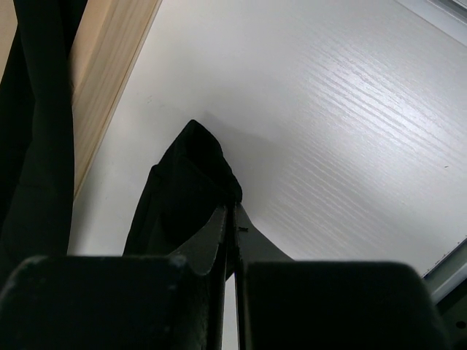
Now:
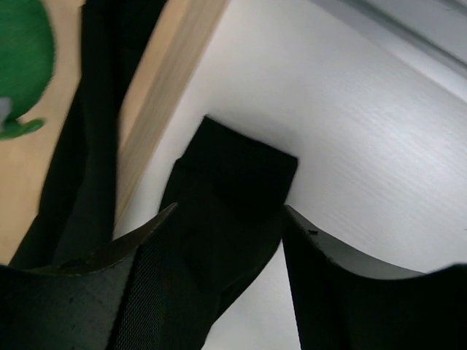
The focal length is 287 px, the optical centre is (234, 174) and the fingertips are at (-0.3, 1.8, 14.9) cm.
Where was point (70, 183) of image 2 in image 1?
[18, 147]
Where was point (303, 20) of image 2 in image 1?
out of view
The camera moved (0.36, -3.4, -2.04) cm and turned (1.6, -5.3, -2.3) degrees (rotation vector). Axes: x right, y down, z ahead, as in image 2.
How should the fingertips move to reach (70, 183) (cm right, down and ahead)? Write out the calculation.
Same point in image 1: (18, 147)
Lens distortion: small
With the camera's turn undone = (18, 147) rotated by (-1.6, 5.3, 2.3) degrees = (58, 149)
Parallax in y = 149 - 183 = -34 px
Pixels from centre = 149 - 174 = -25 px
Depth = (focal length * move down - pixels from centre * move ahead) / parallax = (287 * (-3.4) - (-25) * (-2.04)) / (-34) = (-975.8 - 51) / (-34) = -1026.8 / (-34) = 30.2 cm
Right of the camera: about -17.4 cm
Down from the camera: about 0.9 cm
From the fingertips = (right, down, depth) - fingertips = (-17.4, 0.9, 30.2) - (-0.3, 1.8, 14.9) = (-17.1, -0.9, 15.3) cm
Between the fingers? no
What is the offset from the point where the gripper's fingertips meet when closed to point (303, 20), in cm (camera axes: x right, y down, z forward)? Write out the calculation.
Same point in image 1: out of view, so can't triangulate
Depth: about 22.2 cm
Right of the camera: about 5.4 cm
Down from the camera: about -12.1 cm
From the fingertips = (right, down, depth) - fingertips = (5.4, -12.1, 22.2) - (-0.3, 1.8, 14.9) = (5.7, -13.9, 7.3) cm
Between the fingers? no
